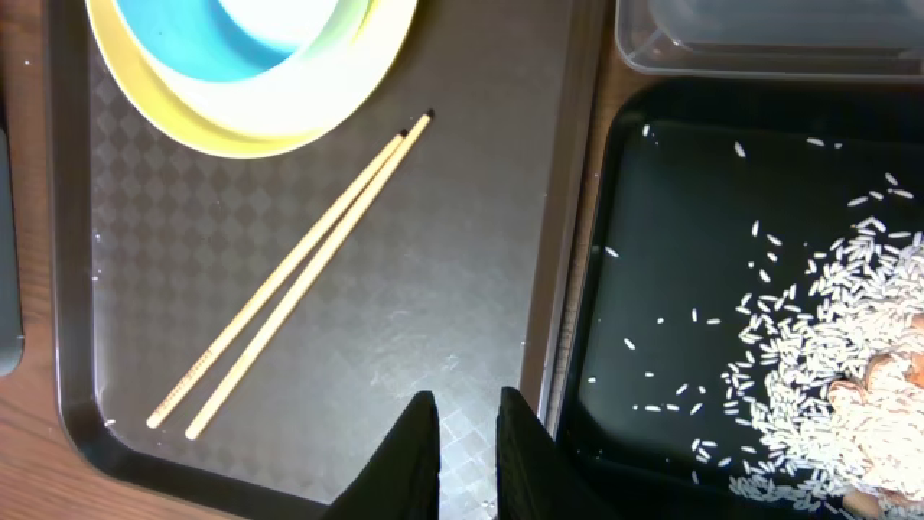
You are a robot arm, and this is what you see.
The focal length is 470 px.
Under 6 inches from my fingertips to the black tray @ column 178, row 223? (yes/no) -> No.
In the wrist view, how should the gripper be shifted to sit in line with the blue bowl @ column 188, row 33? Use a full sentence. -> The in-plane displacement between the gripper axis and the blue bowl @ column 188, row 33 amounts to 5.2 inches to the left and 3.0 inches up.
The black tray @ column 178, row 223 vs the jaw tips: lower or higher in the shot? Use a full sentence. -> In the shot, the black tray @ column 178, row 223 appears higher than the jaw tips.
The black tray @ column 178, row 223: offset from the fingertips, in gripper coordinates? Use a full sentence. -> The gripper should go 6.5 inches to the left, 0.9 inches down and 7.2 inches forward.
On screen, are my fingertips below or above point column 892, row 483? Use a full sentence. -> The fingertips appear above point column 892, row 483 in the picture.
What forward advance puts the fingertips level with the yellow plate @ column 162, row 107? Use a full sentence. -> The forward distance from the fingertips along the approach axis to the yellow plate @ column 162, row 107 is 7.5 inches.
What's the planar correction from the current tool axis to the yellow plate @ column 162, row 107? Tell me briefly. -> Move 6.3 inches to the left and 1.6 inches up.
